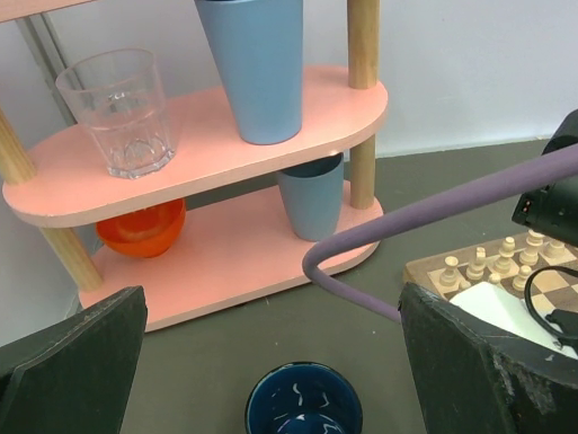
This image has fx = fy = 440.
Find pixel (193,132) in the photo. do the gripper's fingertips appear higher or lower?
The gripper's fingertips are lower in the photo.
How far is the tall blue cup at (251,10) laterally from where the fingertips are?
My estimate is 1.5 centimeters left.
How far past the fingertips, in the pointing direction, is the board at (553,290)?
About 16.8 centimeters, forward only.
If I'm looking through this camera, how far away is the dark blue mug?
Depth: 38.7 centimeters.
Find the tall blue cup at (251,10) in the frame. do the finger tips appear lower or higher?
The finger tips are lower in the frame.
